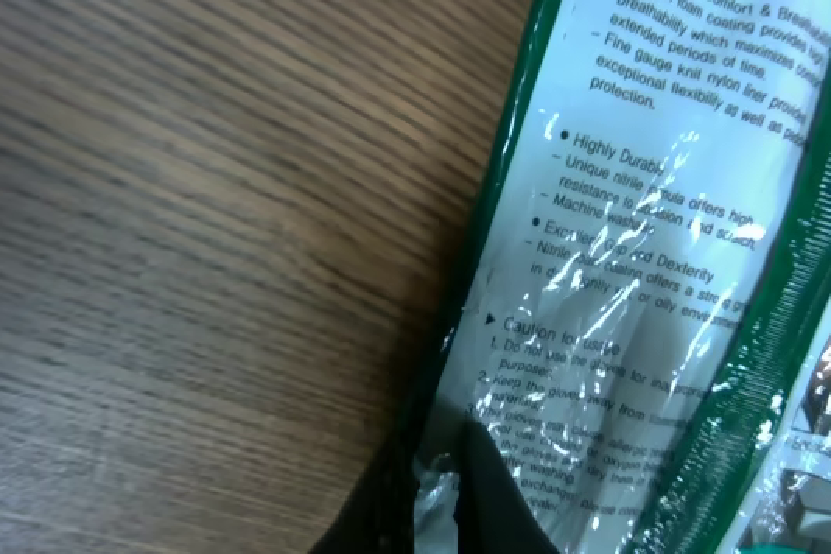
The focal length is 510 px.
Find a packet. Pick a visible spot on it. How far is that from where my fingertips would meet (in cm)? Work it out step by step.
Where the fingertips would meet: pixel (434, 454), depth ≈ 9.5 cm
Packet: pixel (659, 119), depth ≈ 8.6 cm
Forward = object depth − fingertip depth = 8.6 − 9.5 = -0.9 cm
Right of the fingertips ≈ 3.8 cm
Down from the fingertips ≈ -6.0 cm
Straight-line distance = √(forward² + right² + down²) = √((-0.9)² + 3.8² + (-6.0)²) = 7.2 cm
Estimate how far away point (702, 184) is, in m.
0.088
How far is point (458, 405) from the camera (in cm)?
9.0
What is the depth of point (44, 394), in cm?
8.6
